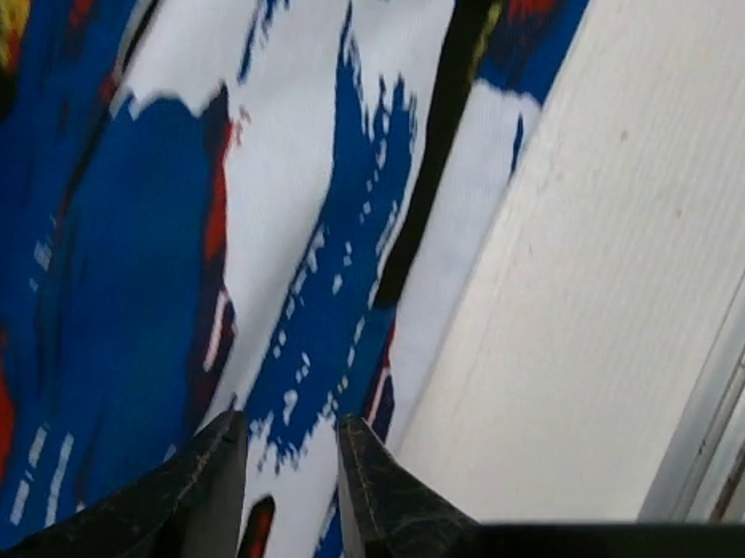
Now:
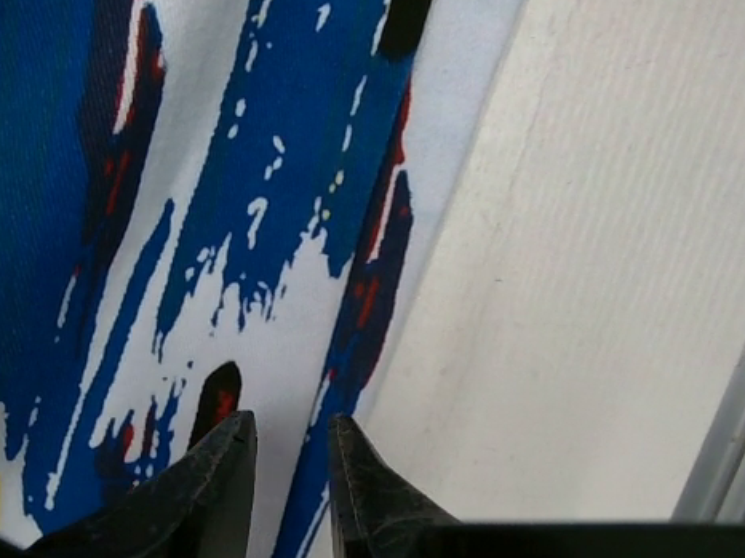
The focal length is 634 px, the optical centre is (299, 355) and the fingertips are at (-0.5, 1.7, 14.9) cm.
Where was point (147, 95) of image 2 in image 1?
[224, 348]
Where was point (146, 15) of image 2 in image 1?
[227, 308]
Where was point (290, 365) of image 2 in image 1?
[308, 499]
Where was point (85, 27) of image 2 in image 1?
[192, 309]
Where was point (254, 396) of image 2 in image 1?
[283, 518]
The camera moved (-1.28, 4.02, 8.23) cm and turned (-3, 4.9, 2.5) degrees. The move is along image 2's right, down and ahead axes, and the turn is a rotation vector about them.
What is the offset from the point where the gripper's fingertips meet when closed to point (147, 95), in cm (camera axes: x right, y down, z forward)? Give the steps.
Match in image 1: (224, 348)
Lens distortion: small
Without the rotation = (224, 348) rotated by (3, -4.9, -2.5) degrees = (167, 319)
Shift in y = 319 - 95 = 224 px
Pixels from centre = 319 - 355 = -36 px
Depth = (focal length * move down - pixels from centre * move ahead) / shift = (634 * 4.02 - (-36) * 8.23) / 224 = (2548.68 - (-296.28)) / 224 = 2844.96 / 224 = 12.7 cm
Right of the camera = (x - centre x) * depth / focal length = (147 - 299) * 12.7 / 634 = -3.0 cm
Down from the camera = (y - centre y) * depth / focal length = (95 - 355) * 12.7 / 634 = -5.2 cm
From the fingertips = (right, down, depth) - fingertips = (-3.0, -5.2, 12.7) - (-0.5, 1.7, 14.9) = (-2.5, -6.9, -2.2) cm
Would the fingertips close on that exact spot? no
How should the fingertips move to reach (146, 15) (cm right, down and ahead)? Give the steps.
Match in image 1: (227, 308)
Lens distortion: small
Without the rotation = (227, 308) rotated by (3, -4.9, -2.5) degrees = (168, 278)
Shift in y = 278 - 15 = 263 px
Pixels from centre = 278 - 355 = -77 px
Depth = (focal length * move down - pixels from centre * move ahead) / shift = (634 * 4.02 - (-77) * 8.23) / 263 = (2548.68 - (-633.71)) / 263 = 3182.39 / 263 = 12.1 cm
Right of the camera = (x - centre x) * depth / focal length = (146 - 299) * 12.1 / 634 = -2.9 cm
Down from the camera = (y - centre y) * depth / focal length = (15 - 355) * 12.1 / 634 = -6.5 cm
From the fingertips = (right, down, depth) - fingertips = (-2.9, -6.5, 12.1) - (-0.5, 1.7, 14.9) = (-2.4, -8.2, -2.8) cm
Would the fingertips close on that exact spot? no
